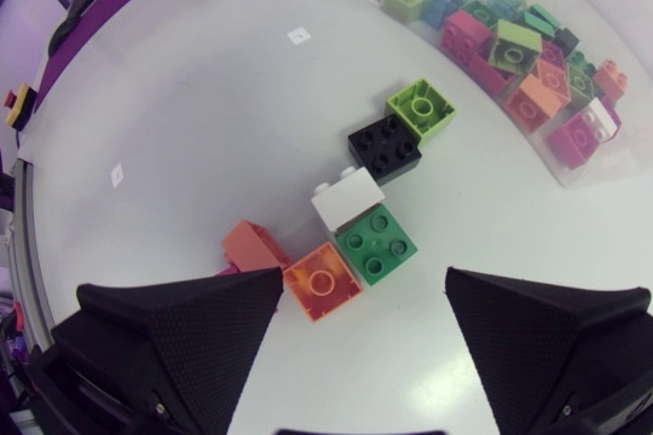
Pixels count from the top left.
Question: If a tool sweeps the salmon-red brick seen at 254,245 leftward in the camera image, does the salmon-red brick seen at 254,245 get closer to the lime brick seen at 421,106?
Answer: No.

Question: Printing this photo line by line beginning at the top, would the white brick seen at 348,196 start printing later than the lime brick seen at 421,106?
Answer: Yes.

